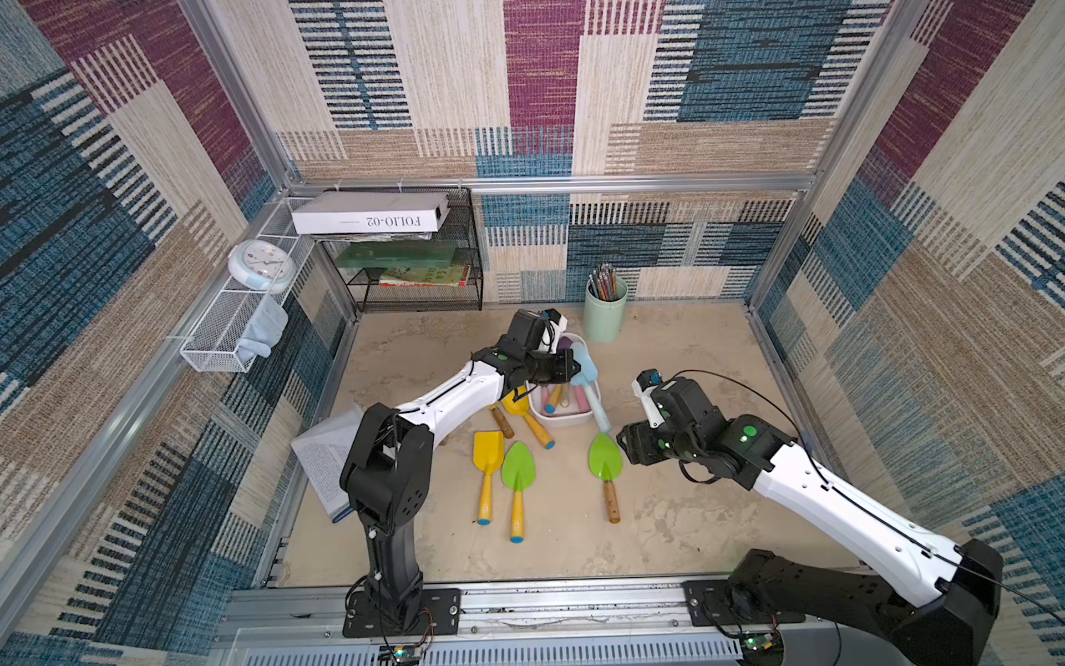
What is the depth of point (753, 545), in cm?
82.5
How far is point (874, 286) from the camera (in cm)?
82.8
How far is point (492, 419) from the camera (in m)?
0.991
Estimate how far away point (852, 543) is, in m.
0.454
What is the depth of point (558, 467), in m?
0.925
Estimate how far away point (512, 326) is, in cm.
72.5
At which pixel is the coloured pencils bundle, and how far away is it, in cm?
(603, 278), 104.7 cm
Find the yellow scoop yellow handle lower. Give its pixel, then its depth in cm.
(488, 447), 93.5 cm
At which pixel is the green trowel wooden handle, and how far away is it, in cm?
(604, 460), 93.2 cm
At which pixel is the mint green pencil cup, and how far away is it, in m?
(602, 318), 1.090 m
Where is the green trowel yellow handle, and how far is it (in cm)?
(518, 469), 91.8 cm
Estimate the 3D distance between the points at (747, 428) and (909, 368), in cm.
45.6
